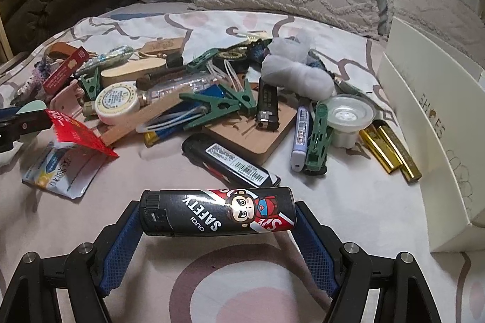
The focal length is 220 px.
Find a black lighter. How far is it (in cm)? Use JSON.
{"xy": [218, 212], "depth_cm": 10.0}
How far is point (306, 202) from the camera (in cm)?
14.1
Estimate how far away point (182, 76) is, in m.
0.232
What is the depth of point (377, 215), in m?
0.125
